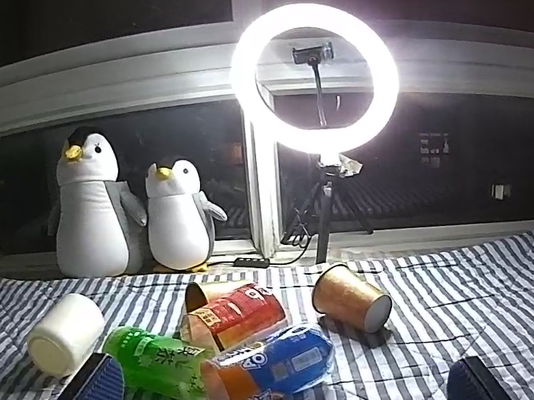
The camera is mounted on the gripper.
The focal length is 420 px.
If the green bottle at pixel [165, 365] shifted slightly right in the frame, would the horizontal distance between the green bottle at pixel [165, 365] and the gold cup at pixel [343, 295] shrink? yes
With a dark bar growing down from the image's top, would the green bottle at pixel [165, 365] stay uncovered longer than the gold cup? yes
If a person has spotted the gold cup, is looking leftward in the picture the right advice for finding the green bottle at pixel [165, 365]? yes
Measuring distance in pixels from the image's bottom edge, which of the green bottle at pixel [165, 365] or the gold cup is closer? the green bottle
